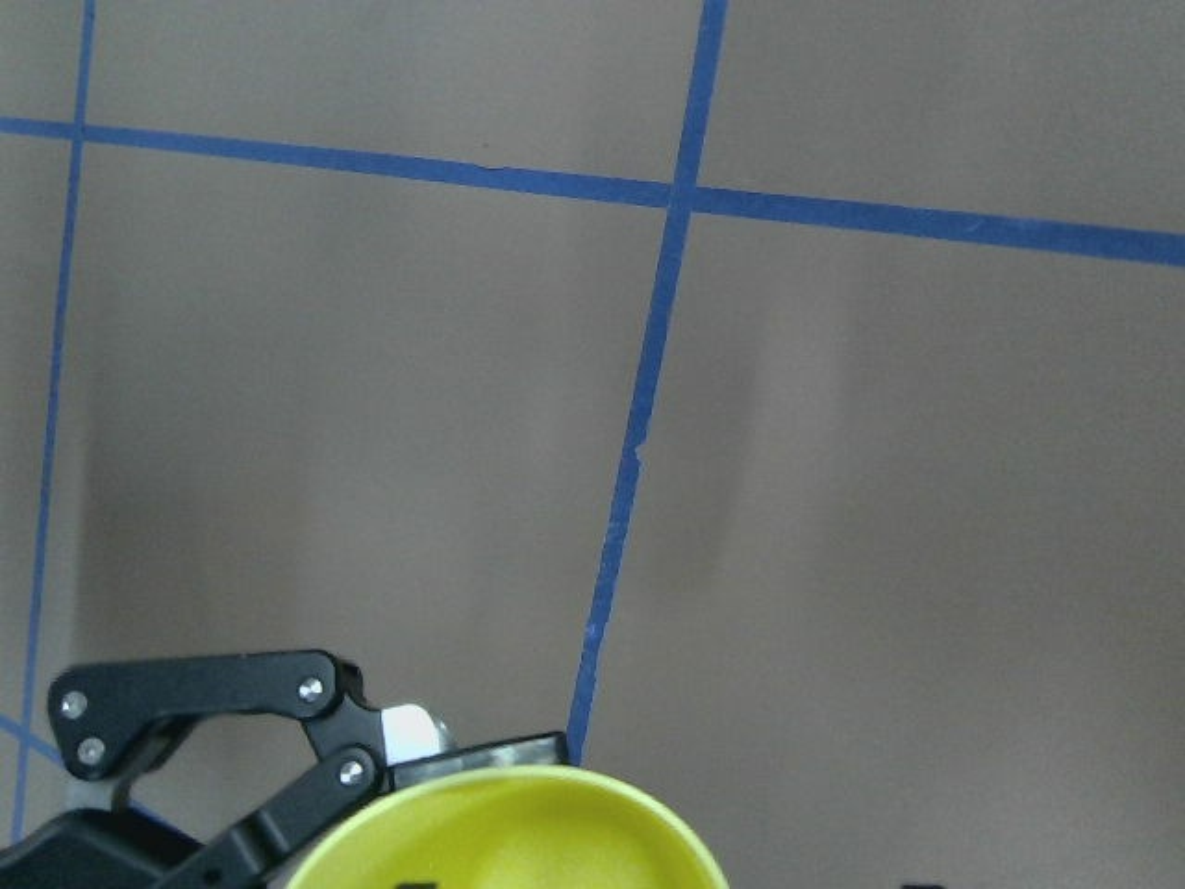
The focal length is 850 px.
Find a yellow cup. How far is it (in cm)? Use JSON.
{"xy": [521, 825], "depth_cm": 19.9}
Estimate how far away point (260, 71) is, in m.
0.447
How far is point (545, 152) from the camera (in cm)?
37.2
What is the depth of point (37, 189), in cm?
54.1
